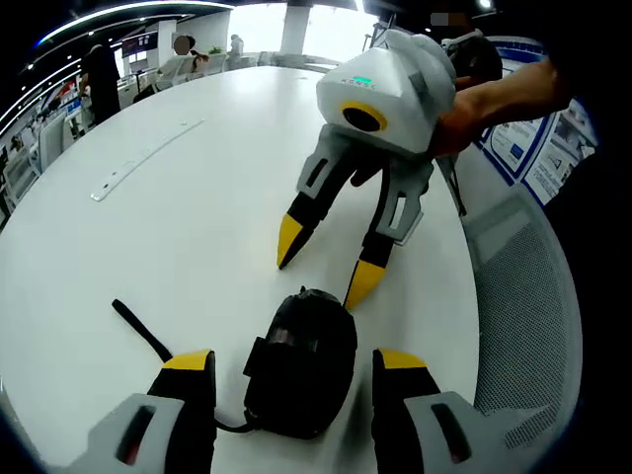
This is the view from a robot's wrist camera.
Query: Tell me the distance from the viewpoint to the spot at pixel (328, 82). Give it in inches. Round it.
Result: Around 3 in.
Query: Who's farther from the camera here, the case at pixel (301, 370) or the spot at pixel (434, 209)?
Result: My answer is the spot at pixel (434, 209).
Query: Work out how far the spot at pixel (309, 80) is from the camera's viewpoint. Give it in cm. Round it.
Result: It's about 84 cm away.
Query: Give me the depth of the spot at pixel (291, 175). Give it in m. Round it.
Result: Maybe 0.29 m.
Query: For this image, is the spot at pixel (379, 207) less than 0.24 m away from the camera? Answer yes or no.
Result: yes
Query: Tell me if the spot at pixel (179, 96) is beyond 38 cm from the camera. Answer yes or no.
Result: yes
